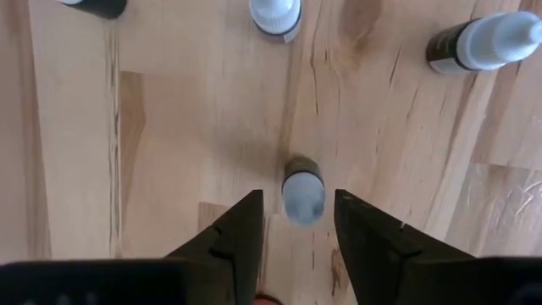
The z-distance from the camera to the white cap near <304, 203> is 10.2 centimeters.
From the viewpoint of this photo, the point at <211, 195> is 14.6 centimeters away.
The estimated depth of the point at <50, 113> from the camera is 14.1 centimeters.
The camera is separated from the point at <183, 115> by 13.7 centimeters.
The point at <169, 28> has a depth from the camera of 12.7 centimeters.
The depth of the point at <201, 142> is 14.0 centimeters.
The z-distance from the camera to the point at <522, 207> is 13.7 centimeters.
